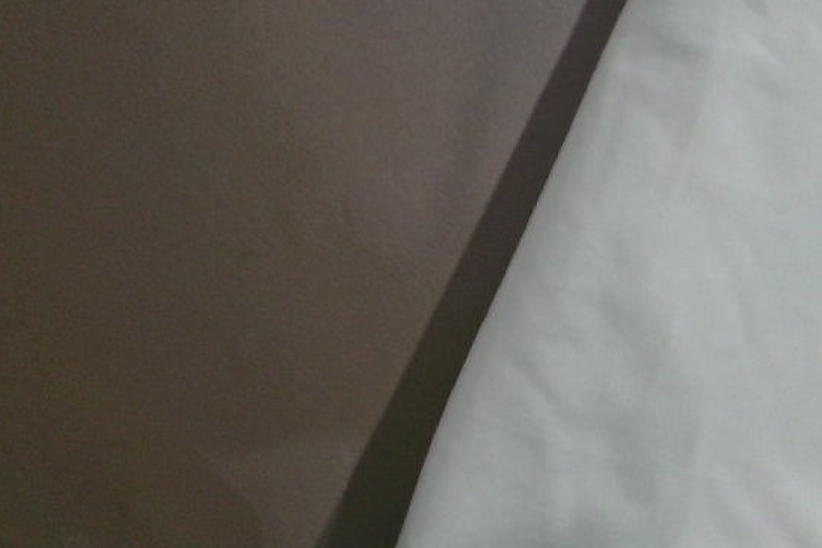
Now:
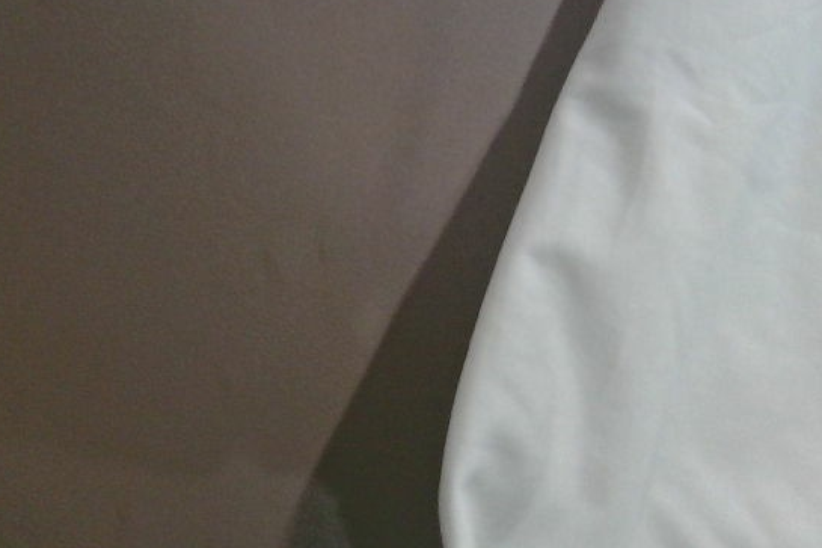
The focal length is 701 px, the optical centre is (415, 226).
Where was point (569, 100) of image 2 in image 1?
[619, 39]
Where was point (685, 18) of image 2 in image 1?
out of view
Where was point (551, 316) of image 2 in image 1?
[588, 287]
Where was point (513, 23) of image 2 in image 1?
out of view
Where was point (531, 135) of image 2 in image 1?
[571, 77]
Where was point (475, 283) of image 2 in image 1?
[502, 247]
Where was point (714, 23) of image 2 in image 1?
out of view
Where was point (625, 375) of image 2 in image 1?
[672, 356]
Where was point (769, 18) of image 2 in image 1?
out of view
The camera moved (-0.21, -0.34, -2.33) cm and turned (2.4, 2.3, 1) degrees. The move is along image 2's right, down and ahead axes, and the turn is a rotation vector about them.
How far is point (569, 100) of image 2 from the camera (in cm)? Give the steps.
Match in image 1: (619, 39)
Lens distortion: small
Without the rotation = (619, 39) rotated by (-2.4, -2.3, -1) degrees = (584, 69)
Parallax in y = 69 - 100 = -31 px
Pixels from centre = 69 - 226 = -157 px
Depth = (focal length * move down - pixels from centre * move ahead) / parallax = (701 * (-0.34) - (-157) * (-2.33)) / (-31) = (-238.34 - 365.81) / (-31) = -604.15 / (-31) = 19.5 cm
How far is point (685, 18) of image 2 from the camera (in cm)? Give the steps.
Match in image 1: out of view, so can't triangulate
Estimated depth: about 19.2 cm
